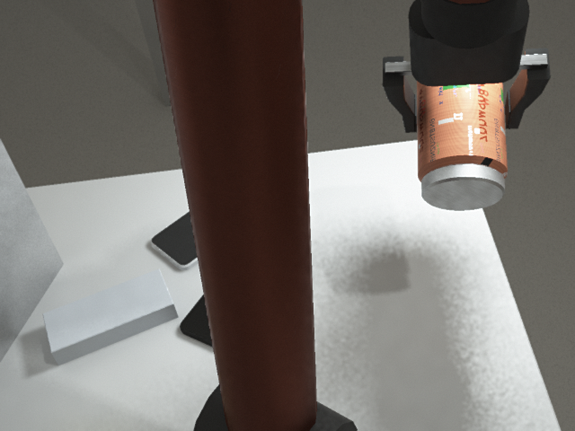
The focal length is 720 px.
the jar at 461,145 to the box at 109,317 dist (inches):
15.7
the point at 272,280 to the point at 205,134 dist (inches):
3.8
the point at 556,360 to the point at 8,269 dist (inches):
47.3
the point at 133,347 to the point at 171,240 dist (inches):
5.7
which nearer the jar at 461,145 or the point at 556,360:
jar at 461,145
